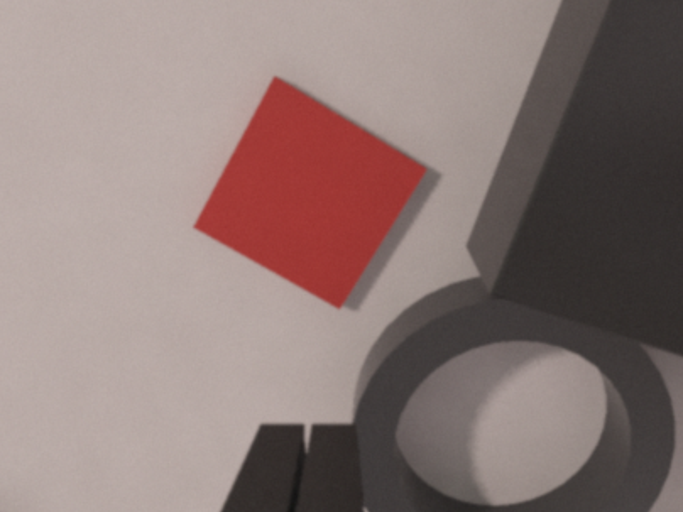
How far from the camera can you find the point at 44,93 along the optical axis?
0.21 metres

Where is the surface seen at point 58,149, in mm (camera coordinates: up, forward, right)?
(34, 214, -89)

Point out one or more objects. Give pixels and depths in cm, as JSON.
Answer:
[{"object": "tile", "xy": [308, 193], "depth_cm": 20.9}]

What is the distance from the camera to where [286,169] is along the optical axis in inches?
8.16

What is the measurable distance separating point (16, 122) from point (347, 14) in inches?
4.27

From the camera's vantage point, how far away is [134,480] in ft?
0.81

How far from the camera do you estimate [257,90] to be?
0.21 meters

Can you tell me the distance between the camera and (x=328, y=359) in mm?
229

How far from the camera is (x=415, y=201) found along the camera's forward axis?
212mm

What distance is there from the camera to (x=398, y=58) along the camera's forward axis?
201 mm

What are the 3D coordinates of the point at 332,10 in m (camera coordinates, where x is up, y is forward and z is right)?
(0.073, 0.198, -0.003)

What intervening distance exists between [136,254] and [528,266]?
12.9cm

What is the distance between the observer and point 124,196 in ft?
0.71

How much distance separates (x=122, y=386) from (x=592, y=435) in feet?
0.55
